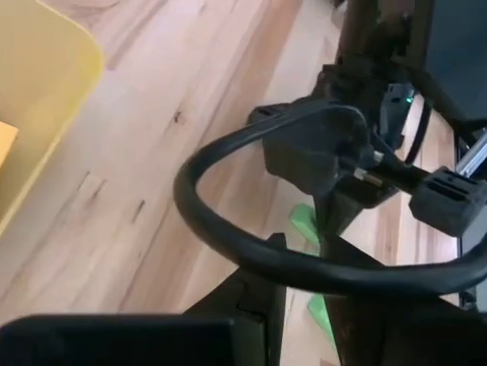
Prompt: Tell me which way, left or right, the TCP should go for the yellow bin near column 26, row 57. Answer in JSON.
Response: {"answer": "left"}

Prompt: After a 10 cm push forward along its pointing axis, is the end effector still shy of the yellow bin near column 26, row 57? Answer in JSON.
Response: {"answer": false}

